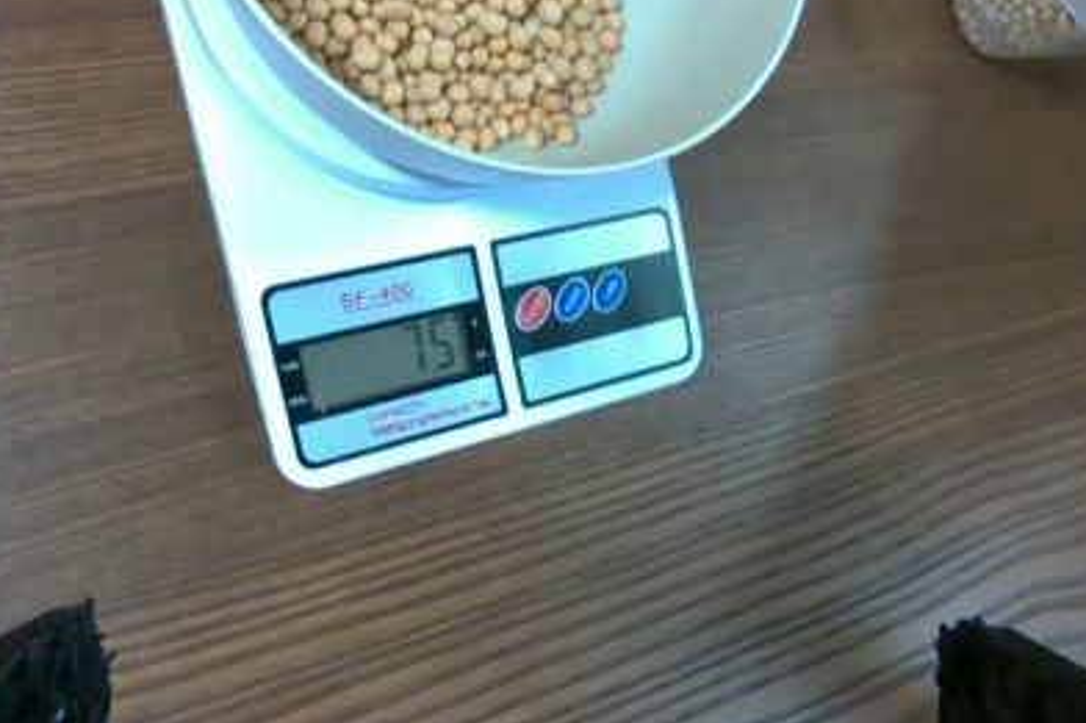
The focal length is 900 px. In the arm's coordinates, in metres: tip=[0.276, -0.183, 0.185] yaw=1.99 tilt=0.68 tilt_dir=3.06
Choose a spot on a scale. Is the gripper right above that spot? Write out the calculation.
Scale: at (466, 311)
Spot straight below the gripper: (310, 530)
Gap right in the picture ≈ 0.043 m
Gap up in the picture ≈ 0.070 m
Picture right, in the arm's axes = (cos(yaw), sin(yaw)) = (cos(1.99), sin(1.99)) = (-0.407, 0.913)
Picture up, in the arm's axes = (-sin(yaw), cos(yaw)) = (-0.913, -0.407)
Move = gap right × picture right + gap up × picture up = 0.043 × (-0.407, 0.913) + 0.070 × (-0.913, -0.407) = (-0.081, 0.011) m
Goal = tip + move = (0.276, -0.183) + (-0.081, 0.011) = (0.195, -0.172) m
Length of the move = √((-0.081)² + 0.011²) = 0.082 m
Lined up (within 0.02 m)? 0.082 ≥ 0.02, so no
